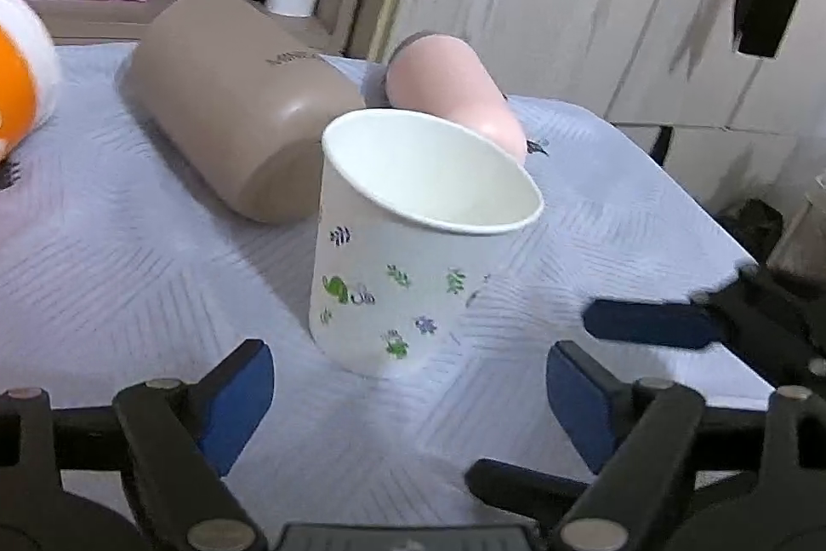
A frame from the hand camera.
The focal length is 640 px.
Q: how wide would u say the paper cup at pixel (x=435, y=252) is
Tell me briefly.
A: Approximately 6.2 centimeters.
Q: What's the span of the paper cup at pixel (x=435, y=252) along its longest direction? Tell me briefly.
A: Roughly 9.1 centimeters.
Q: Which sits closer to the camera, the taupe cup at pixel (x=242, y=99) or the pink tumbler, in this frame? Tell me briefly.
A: The closer one is the taupe cup.
